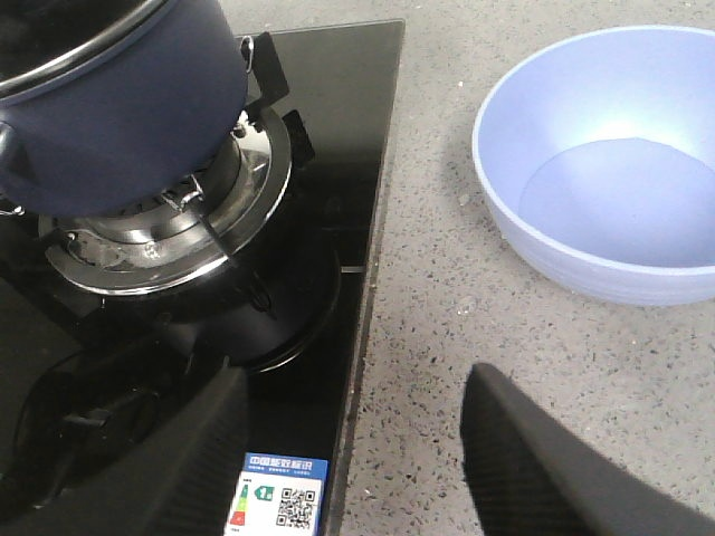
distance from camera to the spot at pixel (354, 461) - 25.8 cm
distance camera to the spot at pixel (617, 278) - 21.3 cm
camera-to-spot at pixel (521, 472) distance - 8.3 cm
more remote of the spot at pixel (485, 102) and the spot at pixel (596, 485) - the spot at pixel (485, 102)
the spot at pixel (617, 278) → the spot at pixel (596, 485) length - 16.0 cm
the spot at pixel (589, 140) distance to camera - 32.2 cm
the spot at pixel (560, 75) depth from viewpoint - 29.8 cm
